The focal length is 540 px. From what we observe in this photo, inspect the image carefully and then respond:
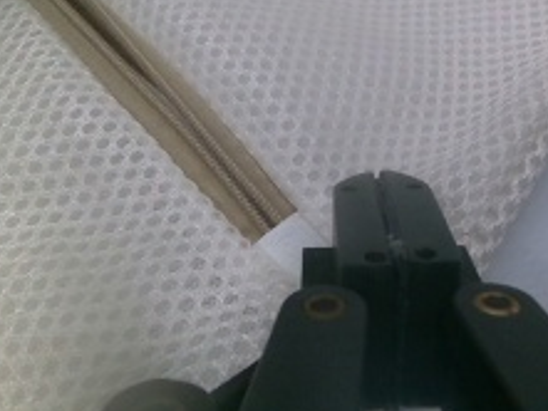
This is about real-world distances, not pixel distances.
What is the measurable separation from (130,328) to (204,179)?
0.029 meters

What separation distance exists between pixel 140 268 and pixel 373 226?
0.128ft

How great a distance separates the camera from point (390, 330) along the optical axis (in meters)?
0.075

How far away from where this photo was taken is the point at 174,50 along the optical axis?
0.391ft

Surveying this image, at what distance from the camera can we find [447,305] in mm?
71

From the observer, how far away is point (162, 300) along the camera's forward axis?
0.089 metres

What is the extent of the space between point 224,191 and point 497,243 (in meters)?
0.049

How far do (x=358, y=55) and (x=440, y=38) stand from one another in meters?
0.022

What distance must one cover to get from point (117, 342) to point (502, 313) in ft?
0.187

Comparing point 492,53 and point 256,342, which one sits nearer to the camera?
point 256,342

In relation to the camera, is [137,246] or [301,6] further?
[301,6]

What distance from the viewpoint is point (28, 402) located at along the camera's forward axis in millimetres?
82

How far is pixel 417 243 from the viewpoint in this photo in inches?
2.96

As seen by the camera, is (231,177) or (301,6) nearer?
(231,177)

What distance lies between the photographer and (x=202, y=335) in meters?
0.085

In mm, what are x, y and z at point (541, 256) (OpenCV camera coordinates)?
(57, 11, 110)

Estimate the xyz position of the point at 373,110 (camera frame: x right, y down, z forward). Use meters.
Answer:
(0.021, -0.020, 0.109)

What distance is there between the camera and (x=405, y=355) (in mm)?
75

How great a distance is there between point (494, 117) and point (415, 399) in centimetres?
5.7

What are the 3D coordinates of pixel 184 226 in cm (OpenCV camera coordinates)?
(-1.5, 0.4, 9.4)

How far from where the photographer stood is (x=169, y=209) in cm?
9.6
